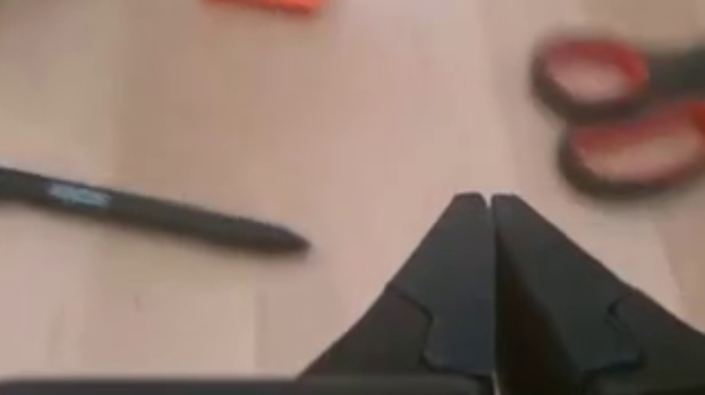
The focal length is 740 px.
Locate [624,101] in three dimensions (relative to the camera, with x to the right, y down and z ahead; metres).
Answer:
(0.104, -0.037, 0.271)

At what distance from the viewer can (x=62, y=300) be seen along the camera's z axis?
0.237 meters

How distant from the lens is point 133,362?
9.02 inches

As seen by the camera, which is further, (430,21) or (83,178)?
(430,21)

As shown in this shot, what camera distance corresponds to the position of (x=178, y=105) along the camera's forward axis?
0.273 meters

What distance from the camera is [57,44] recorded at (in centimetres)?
28.4

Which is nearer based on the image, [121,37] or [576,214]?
[576,214]

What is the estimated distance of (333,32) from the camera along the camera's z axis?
0.960 ft

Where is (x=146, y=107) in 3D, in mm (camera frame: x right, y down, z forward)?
(-74, -33, 272)

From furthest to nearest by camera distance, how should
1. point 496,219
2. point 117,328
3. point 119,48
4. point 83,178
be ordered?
point 119,48
point 83,178
point 117,328
point 496,219

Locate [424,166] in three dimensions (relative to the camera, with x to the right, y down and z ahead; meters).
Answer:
(0.026, -0.011, 0.265)

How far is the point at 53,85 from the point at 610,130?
206mm

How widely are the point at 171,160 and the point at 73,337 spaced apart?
6.6 centimetres

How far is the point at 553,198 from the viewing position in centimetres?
26.1

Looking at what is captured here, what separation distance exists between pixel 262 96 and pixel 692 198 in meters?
0.164

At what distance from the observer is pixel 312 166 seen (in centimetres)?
26.3

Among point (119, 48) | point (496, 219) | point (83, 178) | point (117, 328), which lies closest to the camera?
point (496, 219)

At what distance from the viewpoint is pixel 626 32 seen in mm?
300

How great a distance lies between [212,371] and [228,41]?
12.7 centimetres

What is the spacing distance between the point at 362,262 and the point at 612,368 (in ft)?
0.616

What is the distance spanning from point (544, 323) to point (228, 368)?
0.170 metres

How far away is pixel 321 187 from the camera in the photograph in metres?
0.259
